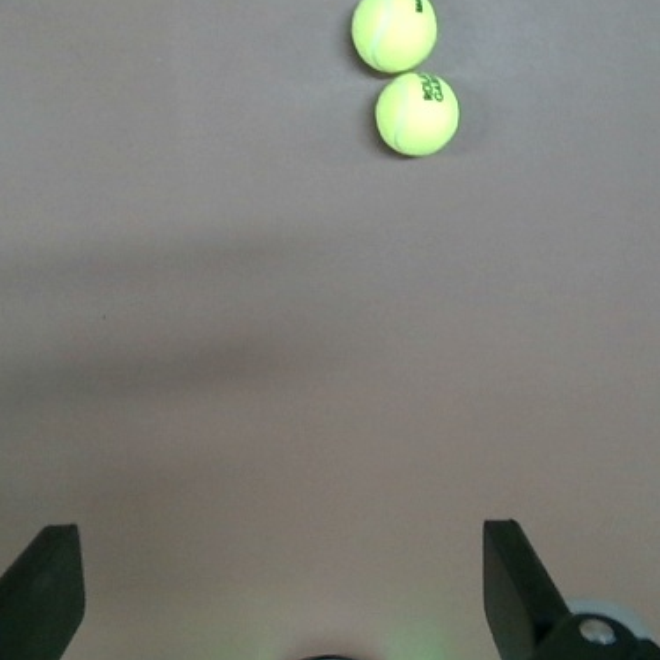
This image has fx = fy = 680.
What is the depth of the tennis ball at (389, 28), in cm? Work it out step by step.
Real span ≈ 6.5 cm
Opposite edges: (352, 28), (435, 28)
Apparent span = 435 − 352 = 83 px
Distance = focal length × real span / apparent span = 680 × 6.5 / 83 = 53.3 cm
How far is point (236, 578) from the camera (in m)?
0.692
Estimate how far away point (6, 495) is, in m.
0.667
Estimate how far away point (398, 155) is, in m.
0.605
